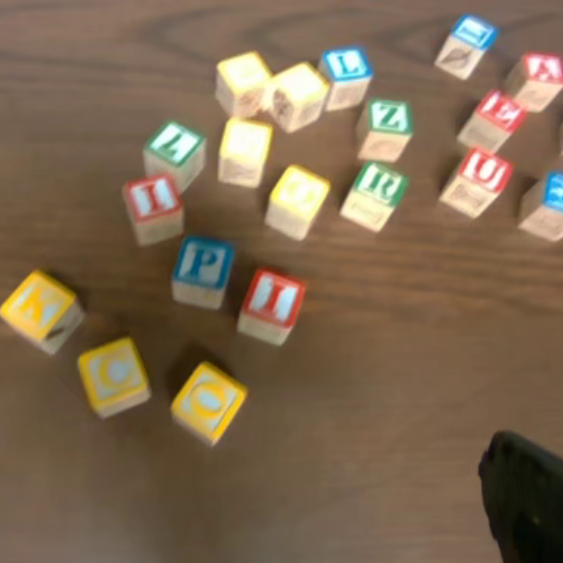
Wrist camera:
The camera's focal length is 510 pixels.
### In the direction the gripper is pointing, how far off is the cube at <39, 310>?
Close to 0.17 m.

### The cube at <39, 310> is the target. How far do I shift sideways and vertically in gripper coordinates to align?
It's 0.11 m left and 0.06 m down.

